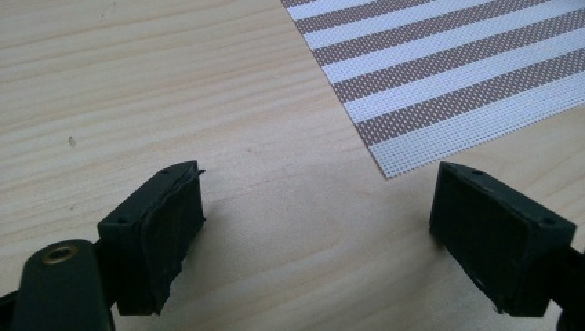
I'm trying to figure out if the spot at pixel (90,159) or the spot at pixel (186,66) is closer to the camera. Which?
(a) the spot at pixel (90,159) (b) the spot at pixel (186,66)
a
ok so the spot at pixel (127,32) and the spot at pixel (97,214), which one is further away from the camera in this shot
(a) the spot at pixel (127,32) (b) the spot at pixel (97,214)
a
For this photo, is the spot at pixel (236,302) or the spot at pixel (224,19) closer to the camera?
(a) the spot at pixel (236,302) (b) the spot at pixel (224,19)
a
